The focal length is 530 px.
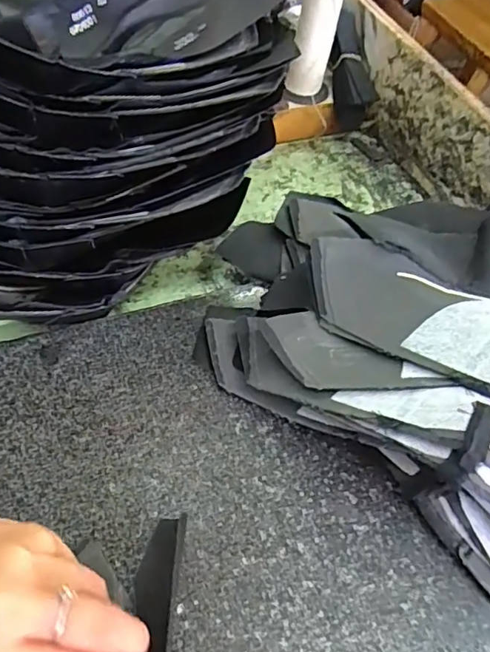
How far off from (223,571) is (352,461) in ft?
0.367

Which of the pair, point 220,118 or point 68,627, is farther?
point 220,118

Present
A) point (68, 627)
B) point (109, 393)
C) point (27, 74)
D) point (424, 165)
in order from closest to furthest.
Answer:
point (68, 627) → point (27, 74) → point (109, 393) → point (424, 165)

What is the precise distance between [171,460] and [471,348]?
0.646ft

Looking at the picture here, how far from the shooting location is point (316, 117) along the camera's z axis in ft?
2.089

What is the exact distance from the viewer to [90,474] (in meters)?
0.324

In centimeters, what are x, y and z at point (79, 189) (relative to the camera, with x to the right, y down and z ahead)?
(-10.3, -8.4, 32.8)

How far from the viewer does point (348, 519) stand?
1.077ft

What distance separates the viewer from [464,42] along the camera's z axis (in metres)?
1.425

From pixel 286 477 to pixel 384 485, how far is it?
6.4cm

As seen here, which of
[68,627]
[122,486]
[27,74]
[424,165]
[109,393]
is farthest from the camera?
[424,165]

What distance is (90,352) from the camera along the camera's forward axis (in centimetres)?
37.9

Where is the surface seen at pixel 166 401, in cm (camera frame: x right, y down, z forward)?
(-5.5, 5.3, 36.3)

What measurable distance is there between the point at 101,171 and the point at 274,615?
0.278 metres

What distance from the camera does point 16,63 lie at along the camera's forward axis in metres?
0.278

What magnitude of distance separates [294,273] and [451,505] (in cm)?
19.7

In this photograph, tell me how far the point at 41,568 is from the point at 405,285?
27.8cm

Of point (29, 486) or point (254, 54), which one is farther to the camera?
point (254, 54)

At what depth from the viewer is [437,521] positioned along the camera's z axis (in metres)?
0.326

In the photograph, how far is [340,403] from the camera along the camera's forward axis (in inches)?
12.98

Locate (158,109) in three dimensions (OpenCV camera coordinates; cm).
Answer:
(-5.1, -12.6, 31.4)

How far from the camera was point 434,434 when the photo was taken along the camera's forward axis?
0.302m

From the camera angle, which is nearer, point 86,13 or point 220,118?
point 220,118
